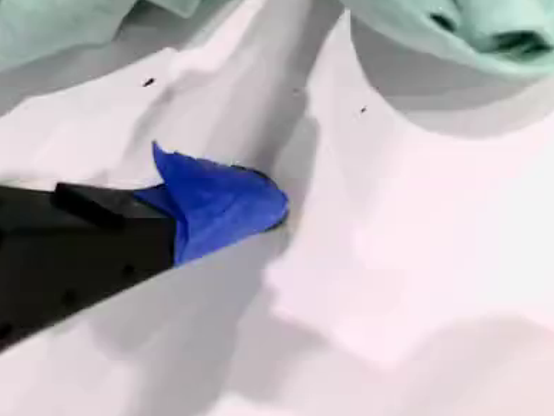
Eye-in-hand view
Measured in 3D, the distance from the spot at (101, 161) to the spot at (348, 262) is 7.6 cm.
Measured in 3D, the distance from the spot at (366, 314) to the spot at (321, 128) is 5.0 cm.
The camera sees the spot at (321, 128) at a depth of 14.8 cm.
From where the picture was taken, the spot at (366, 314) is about 13.9 cm away.
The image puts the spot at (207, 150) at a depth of 16.1 cm.
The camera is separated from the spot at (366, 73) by 14.3 cm.
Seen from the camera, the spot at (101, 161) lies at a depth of 17.5 cm.
